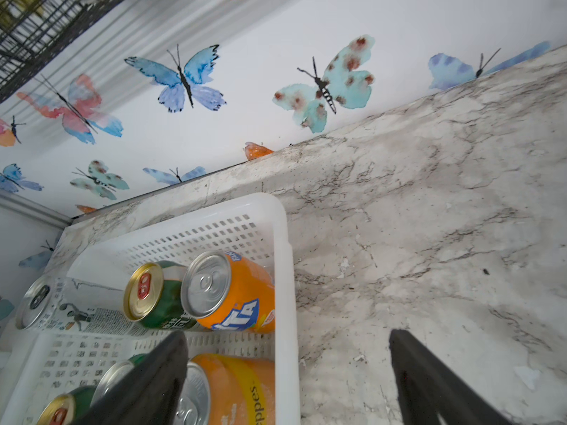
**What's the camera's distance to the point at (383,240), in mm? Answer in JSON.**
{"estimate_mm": 276}

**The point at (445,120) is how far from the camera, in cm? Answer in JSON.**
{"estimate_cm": 30.9}

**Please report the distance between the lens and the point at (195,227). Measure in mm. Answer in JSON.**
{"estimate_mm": 282}

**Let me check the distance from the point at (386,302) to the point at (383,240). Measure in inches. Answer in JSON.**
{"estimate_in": 2.5}

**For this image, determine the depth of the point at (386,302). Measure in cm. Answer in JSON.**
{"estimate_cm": 24.7}

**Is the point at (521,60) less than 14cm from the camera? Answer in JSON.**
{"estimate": false}

